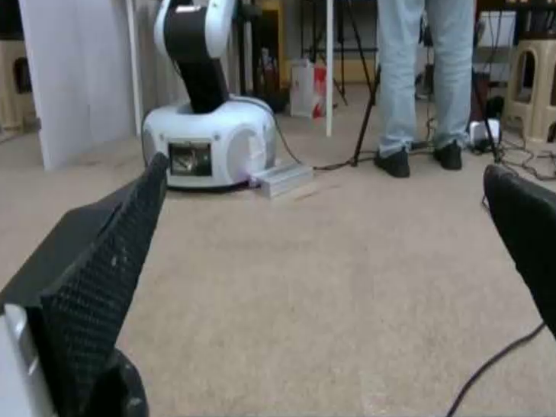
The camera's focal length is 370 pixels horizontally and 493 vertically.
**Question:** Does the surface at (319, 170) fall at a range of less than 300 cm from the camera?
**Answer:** Yes.

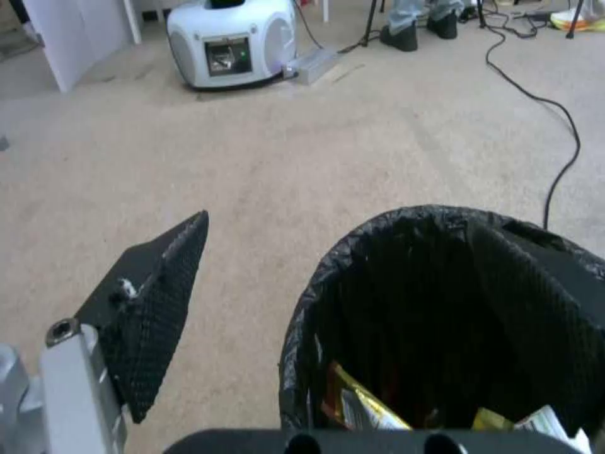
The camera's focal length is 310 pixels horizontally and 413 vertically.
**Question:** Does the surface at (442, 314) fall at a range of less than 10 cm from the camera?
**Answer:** No.

